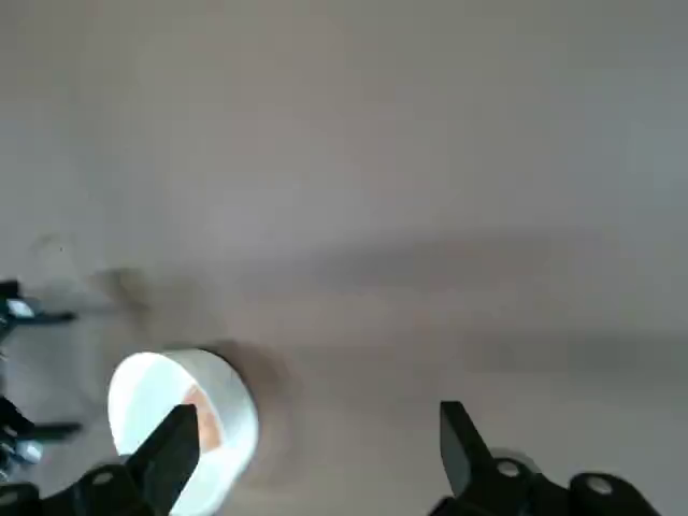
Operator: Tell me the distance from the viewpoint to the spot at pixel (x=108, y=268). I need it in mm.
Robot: about 380 mm
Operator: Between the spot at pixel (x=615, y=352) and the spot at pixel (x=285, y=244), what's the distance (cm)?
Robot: about 20.1 cm
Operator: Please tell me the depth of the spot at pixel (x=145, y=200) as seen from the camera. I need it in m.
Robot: about 0.347 m
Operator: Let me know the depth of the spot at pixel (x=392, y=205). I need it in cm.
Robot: about 24.8 cm
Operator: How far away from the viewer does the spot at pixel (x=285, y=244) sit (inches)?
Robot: about 11.3 in
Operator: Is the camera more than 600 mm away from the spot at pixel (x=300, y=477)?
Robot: no
